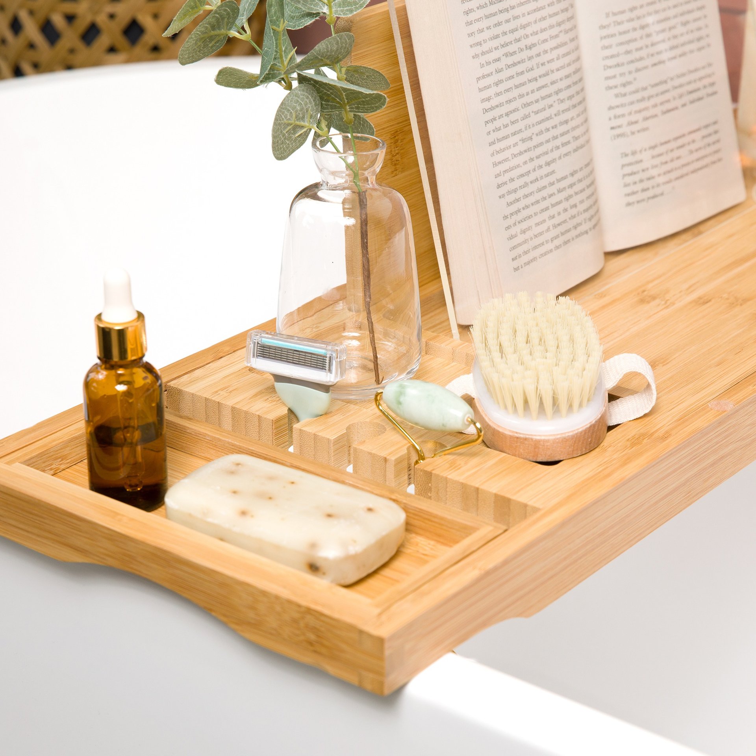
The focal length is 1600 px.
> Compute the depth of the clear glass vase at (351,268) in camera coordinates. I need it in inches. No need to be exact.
33
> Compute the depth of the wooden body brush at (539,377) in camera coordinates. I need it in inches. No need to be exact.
29
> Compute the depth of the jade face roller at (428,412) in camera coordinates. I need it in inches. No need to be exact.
29
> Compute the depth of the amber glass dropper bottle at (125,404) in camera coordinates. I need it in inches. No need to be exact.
28
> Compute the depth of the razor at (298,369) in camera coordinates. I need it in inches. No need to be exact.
31
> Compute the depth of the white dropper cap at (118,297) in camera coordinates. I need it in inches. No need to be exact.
27
